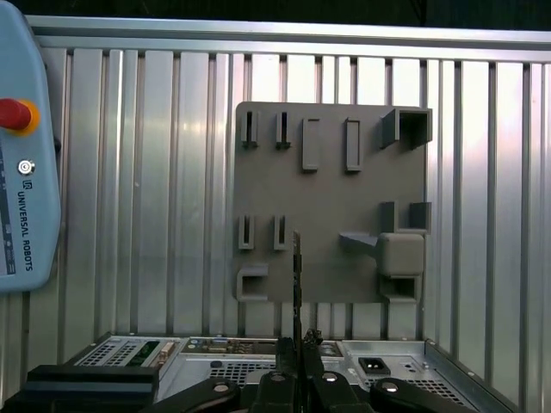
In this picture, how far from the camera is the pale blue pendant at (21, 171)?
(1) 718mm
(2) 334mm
2
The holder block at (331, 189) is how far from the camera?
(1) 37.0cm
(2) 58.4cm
1
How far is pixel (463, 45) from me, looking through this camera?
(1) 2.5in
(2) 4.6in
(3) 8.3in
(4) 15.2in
4
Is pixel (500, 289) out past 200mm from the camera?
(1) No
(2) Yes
2
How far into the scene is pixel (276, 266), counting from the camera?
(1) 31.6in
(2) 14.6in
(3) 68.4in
2
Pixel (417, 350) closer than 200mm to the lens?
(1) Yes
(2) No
2
